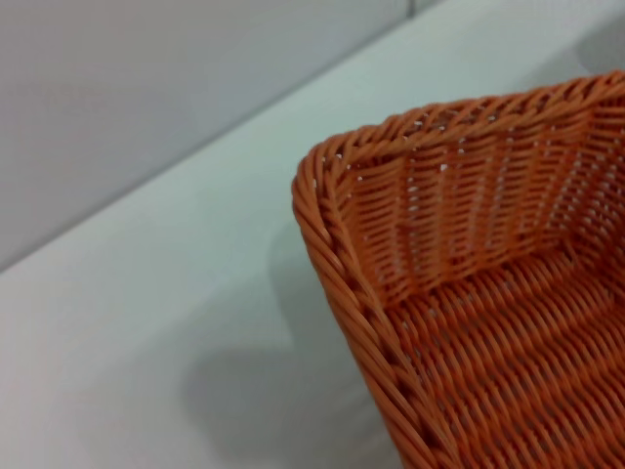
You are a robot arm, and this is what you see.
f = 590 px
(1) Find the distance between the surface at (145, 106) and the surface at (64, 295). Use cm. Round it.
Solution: I'd say 13 centimeters.
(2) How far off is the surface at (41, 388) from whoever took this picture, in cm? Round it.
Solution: The depth is 34 centimeters.
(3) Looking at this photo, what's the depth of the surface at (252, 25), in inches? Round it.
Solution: Roughly 15 inches from the viewpoint.
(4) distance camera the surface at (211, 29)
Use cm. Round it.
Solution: Around 36 centimeters.
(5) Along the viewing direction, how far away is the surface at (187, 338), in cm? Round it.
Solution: It's about 34 centimeters away.
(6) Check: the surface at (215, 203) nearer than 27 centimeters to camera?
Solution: no
